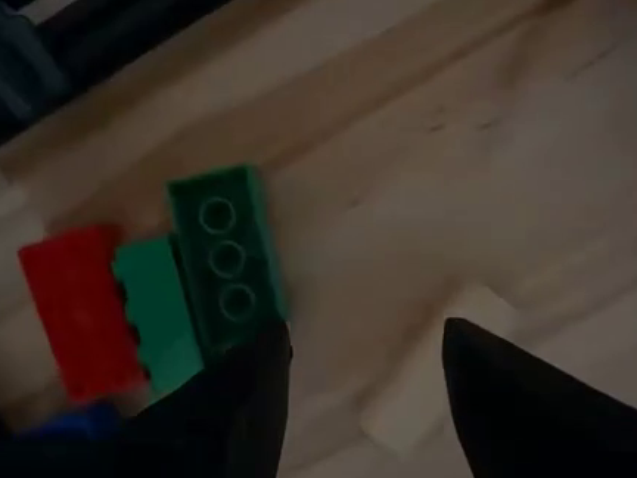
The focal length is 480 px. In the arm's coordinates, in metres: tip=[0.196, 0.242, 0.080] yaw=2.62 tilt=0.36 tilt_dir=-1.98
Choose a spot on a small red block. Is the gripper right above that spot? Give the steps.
Small red block: at (65, 263)
Going straight down, the gripper lands at: (363, 310)
Gap right in the picture: about -0.111 m
Gap up in the picture: about 0.018 m
Picture right, in the arm's axes = (cos(yaw), sin(yaw)) = (cos(2.62), sin(2.62)) = (-0.867, 0.498)
Picture up, in the arm's axes = (-sin(yaw), cos(yaw)) = (-0.498, -0.867)
Move = gap right * picture right + gap up * picture up = -0.111 * (-0.867, 0.498) + 0.018 * (-0.498, -0.867) = (0.087, -0.071) m
Goal = tip + move = (0.196, 0.242) + (0.087, -0.071) = (0.283, 0.171) m
Length of the move = sqrt(0.087^2 + (-0.071)^2) = 0.112 m
Lined up (within 0.02 m)? 0.112 >= 0.02, so no
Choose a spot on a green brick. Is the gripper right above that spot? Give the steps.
Green brick: at (143, 266)
Going straight down, the gripper lands at: (363, 310)
Gap right in the picture: about -0.078 m
Gap up in the picture: about 0.017 m
Picture right, in the arm's axes = (cos(yaw), sin(yaw)) = (cos(2.62), sin(2.62)) = (-0.867, 0.498)
Picture up, in the arm's axes = (-sin(yaw), cos(yaw)) = (-0.498, -0.867)
Move = gap right * picture right + gap up * picture up = -0.078 * (-0.867, 0.498) + 0.017 * (-0.498, -0.867) = (0.059, -0.054) m
Goal = tip + move = (0.196, 0.242) + (0.059, -0.054) = (0.255, 0.188) m
Length of the move = sqrt(0.059^2 + (-0.054)^2) = 0.080 m
Lined up (within 0.02 m)? 0.080 >= 0.02, so no
